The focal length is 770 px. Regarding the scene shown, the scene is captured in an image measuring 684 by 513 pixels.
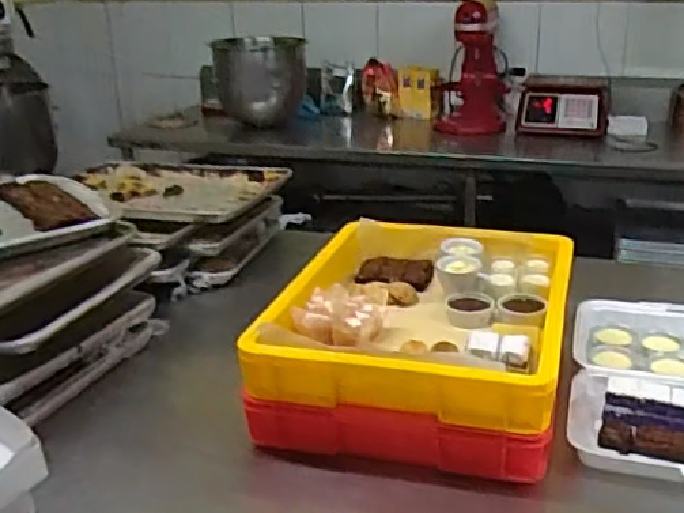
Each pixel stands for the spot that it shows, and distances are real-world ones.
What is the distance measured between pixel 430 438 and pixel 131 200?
878 mm

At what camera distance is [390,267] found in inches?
47.05

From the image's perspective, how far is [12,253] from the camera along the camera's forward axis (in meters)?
1.044

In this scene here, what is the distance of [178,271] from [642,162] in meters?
1.803

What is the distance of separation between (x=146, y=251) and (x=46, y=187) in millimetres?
252

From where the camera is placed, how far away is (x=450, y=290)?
109.5cm

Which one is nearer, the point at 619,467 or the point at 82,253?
the point at 619,467

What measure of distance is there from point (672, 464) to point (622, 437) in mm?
82

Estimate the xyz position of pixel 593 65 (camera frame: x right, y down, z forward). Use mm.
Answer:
(913, -690, 2760)

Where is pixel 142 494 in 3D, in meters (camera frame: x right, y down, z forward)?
(-0.216, 0.259, 0.849)

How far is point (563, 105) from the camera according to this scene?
8.345 feet

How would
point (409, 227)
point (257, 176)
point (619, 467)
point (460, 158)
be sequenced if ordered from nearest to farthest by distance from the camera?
1. point (619, 467)
2. point (409, 227)
3. point (257, 176)
4. point (460, 158)

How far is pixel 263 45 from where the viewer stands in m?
2.730

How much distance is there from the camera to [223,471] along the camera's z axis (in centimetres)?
89.1

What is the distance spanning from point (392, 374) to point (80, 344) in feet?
1.530

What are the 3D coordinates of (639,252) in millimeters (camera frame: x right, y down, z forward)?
(876, -12, 2221)

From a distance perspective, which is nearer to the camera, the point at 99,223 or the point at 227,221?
the point at 99,223

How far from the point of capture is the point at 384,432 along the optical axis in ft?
2.797

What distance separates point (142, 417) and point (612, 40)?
7.609 feet

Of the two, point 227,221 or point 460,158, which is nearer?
point 227,221

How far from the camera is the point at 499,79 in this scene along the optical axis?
2.710m

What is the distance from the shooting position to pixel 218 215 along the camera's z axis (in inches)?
55.49

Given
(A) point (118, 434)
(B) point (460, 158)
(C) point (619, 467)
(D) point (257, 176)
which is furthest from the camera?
(B) point (460, 158)
